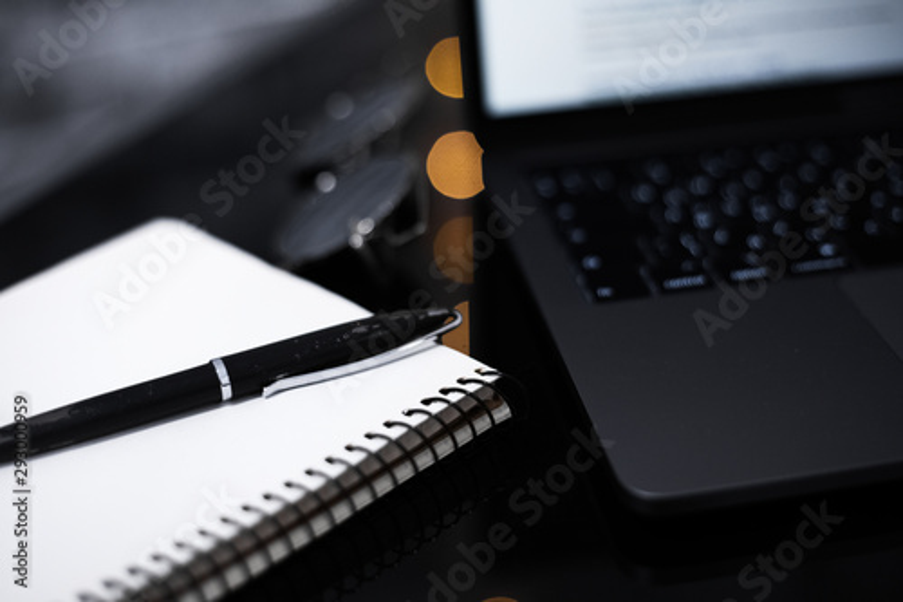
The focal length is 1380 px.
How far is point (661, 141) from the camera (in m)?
0.359
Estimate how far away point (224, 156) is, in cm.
40.9
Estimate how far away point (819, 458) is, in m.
0.252
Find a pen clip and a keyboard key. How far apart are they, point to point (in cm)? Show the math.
Pen clip: at (363, 362), depth ≈ 27.9 cm
Keyboard key: at (614, 284), depth ≈ 30.4 cm
Gap across the image ≈ 5.6 cm
Depth gap = 30.4 - 27.9 = 2.5 cm
Total distance = sqrt(gap across the image^2 + depth gap^2) = sqrt(5.6^2 + 2.5^2) = 6.1 cm
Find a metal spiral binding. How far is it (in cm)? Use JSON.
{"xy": [318, 503], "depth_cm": 24.7}
